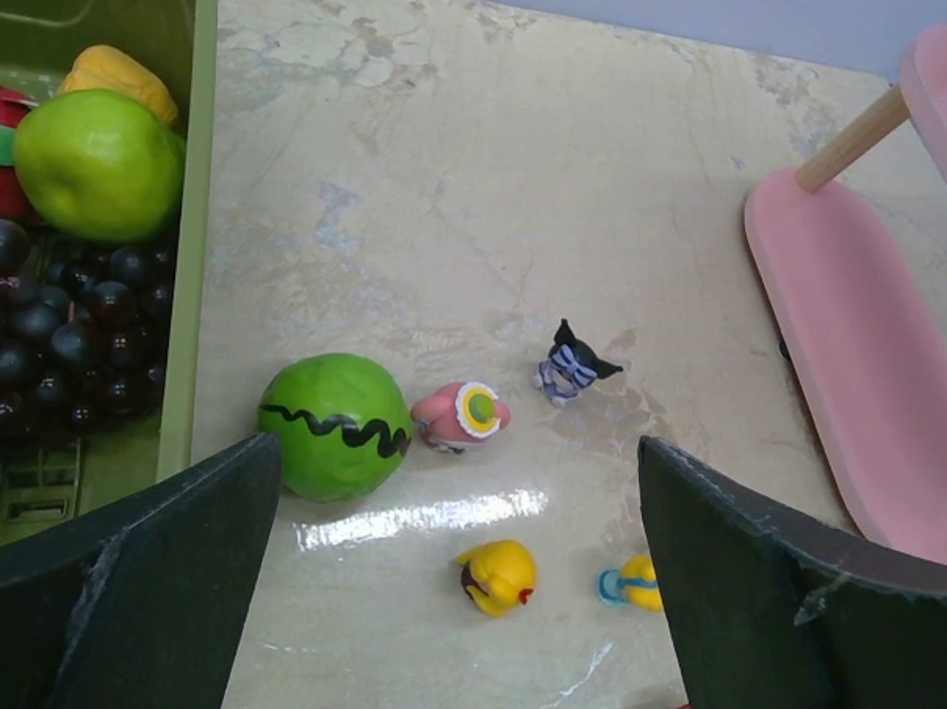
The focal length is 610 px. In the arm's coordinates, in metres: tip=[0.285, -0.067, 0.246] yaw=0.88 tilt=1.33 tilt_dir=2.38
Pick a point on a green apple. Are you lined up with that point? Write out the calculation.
Green apple: pixel (99, 165)
Spot straight below the gripper: (344, 567)
Offset right in the picture ~ -0.139 m
Offset up in the picture ~ 0.150 m
Picture right, in the arm's axes = (cos(yaw), sin(yaw)) = (cos(0.88), sin(0.88)) = (0.637, 0.771)
Picture up, in the arm's axes = (-sin(yaw), cos(yaw)) = (-0.771, 0.637)
Move = offset right * picture right + offset up * picture up = -0.139 * (0.637, 0.771) + 0.150 * (-0.771, 0.637) = (-0.204, -0.012) m
Goal = tip + move = (0.285, -0.067) + (-0.204, -0.012) = (0.081, -0.079) m
Length of the move = sqrt((-0.204)**2 + (-0.012)**2) = 0.204 m
Lined up (within 0.02 m)? 0.204 >= 0.02, so no
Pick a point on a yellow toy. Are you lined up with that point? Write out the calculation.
Yellow toy: pixel (500, 568)
Spot straight below the gripper: (344, 567)
Offset right in the picture ~ 0.076 m
Offset up in the picture ~ -0.004 m
Picture right, in the arm's axes = (cos(yaw), sin(yaw)) = (cos(0.88), sin(0.88)) = (0.637, 0.771)
Picture up, in the arm's axes = (-sin(yaw), cos(yaw)) = (-0.771, 0.637)
Move = offset right * picture right + offset up * picture up = 0.076 * (0.637, 0.771) + (-0.004) * (-0.771, 0.637) = (0.051, 0.056) m
Goal = tip + move = (0.285, -0.067) + (0.051, 0.056) = (0.336, -0.011) m
Length of the move = sqrt(0.051**2 + 0.056**2) = 0.076 m
Lined up (within 0.02 m)? 0.076 >= 0.02, so no
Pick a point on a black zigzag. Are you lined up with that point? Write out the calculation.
Black zigzag: pixel (392, 443)
Spot straight below the gripper: (344, 567)
Offset right in the picture ~ 0.010 m
Offset up in the picture ~ 0.054 m
Picture right, in the arm's axes = (cos(yaw), sin(yaw)) = (cos(0.88), sin(0.88)) = (0.637, 0.771)
Picture up, in the arm's axes = (-sin(yaw), cos(yaw)) = (-0.771, 0.637)
Move = offset right * picture right + offset up * picture up = 0.010 * (0.637, 0.771) + 0.054 * (-0.771, 0.637) = (-0.035, 0.042) m
Goal = tip + move = (0.285, -0.067) + (-0.035, 0.042) = (0.250, -0.025) m
Length of the move = sqrt((-0.035)**2 + 0.042**2) = 0.055 m
Lined up (within 0.02 m)? 0.055 >= 0.02, so no
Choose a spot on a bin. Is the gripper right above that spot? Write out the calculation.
Bin: pixel (44, 13)
Spot straight below the gripper: (344, 567)
Offset right in the picture ~ -0.213 m
Offset up in the picture ~ 0.287 m
Picture right, in the arm's axes = (cos(yaw), sin(yaw)) = (cos(0.88), sin(0.88)) = (0.637, 0.771)
Picture up, in the arm's axes = (-sin(yaw), cos(yaw)) = (-0.771, 0.637)
Move = offset right * picture right + offset up * picture up = -0.213 * (0.637, 0.771) + 0.287 * (-0.771, 0.637) = (-0.357, 0.019) m
Goal = tip + move = (0.285, -0.067) + (-0.357, 0.019) = (-0.072, -0.048) m
Length of the move = sqrt((-0.357)**2 + 0.019**2) = 0.358 m
Lined up (within 0.02 m)? 0.358 >= 0.02, so no
